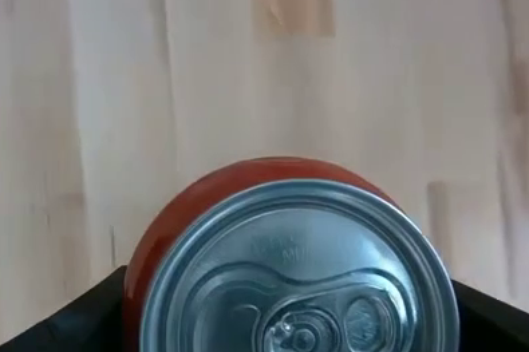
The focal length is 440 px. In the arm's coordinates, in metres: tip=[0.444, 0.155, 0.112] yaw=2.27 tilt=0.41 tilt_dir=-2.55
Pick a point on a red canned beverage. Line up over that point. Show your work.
Red canned beverage: pixel (291, 320)
Where the gripper would land: (290, 288)
Error right in the image ≈ -0.006 m
Error up in the image ≈ -0.002 m
Image right, in the arm's axes = (cos(yaw), sin(yaw)) = (cos(2.27), sin(2.27)) = (-0.644, 0.765)
Image up, in the arm's axes = (-sin(yaw), cos(yaw)) = (-0.765, -0.644)
Move = error right * image right + error up * image up = -0.006 * (-0.644, 0.765) + (-0.002) * (-0.765, -0.644) = (0.005, -0.003) m
New position = tip + move = (0.444, 0.155) + (0.005, -0.003) = (0.449, 0.152) m
Length of the move = sqrt(0.005^2 + (-0.003)^2) = 0.006 m
Lined up before the move (within 0.02 m)? 0.006 < 0.02, so yes
